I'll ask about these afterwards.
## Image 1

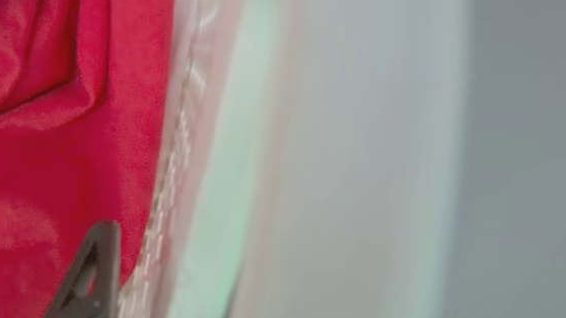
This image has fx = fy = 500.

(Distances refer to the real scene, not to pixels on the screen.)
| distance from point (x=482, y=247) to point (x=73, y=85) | 15.8 cm. |
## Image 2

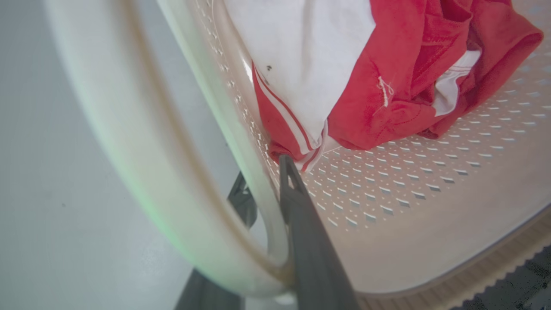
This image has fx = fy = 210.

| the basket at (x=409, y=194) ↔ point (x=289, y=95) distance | 11.5 cm. |
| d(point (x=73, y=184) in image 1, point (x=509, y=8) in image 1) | 15.4 cm. |
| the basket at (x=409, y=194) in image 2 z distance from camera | 15.0 cm. |
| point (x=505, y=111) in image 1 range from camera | 20.1 cm. |
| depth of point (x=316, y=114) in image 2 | 17.0 cm. |
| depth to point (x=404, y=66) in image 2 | 15.6 cm. |
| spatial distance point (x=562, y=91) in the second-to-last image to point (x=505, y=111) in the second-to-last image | 1.9 cm. |
